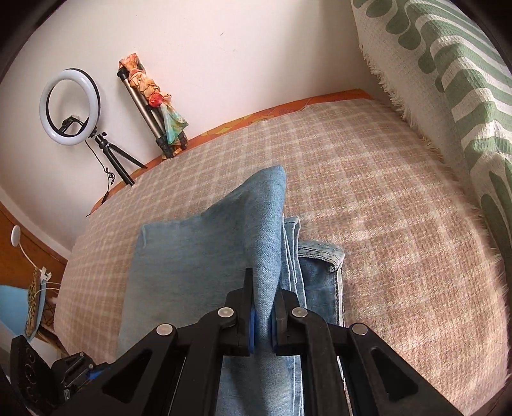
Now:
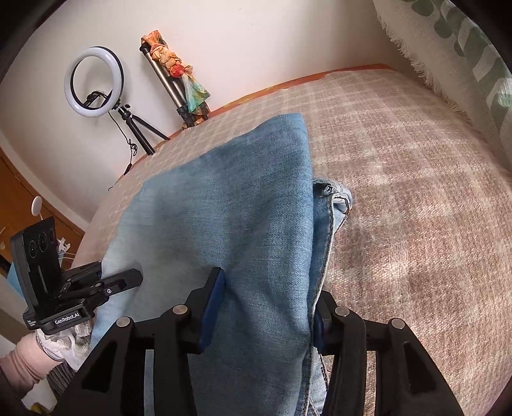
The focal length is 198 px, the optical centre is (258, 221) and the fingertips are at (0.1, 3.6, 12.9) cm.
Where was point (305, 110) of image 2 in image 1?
[289, 152]
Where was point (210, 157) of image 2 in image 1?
[209, 215]
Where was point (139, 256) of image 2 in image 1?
[149, 305]
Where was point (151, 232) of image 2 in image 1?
[156, 283]
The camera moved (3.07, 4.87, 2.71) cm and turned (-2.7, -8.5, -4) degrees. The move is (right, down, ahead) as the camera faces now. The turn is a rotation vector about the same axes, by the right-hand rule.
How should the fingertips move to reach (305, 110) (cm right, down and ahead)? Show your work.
Match in image 1: (289, 152)
Lens distortion: too large to triangulate
Depth ≈ 26.0 cm
Right of the camera ≈ 7.0 cm
Down from the camera ≈ -16.9 cm
From the fingertips = (right, down, depth) − fingertips = (7.0, -16.9, 26.0) − (0.1, 3.6, 12.9) = (6.9, -20.5, 13.1) cm
Between the fingers? no
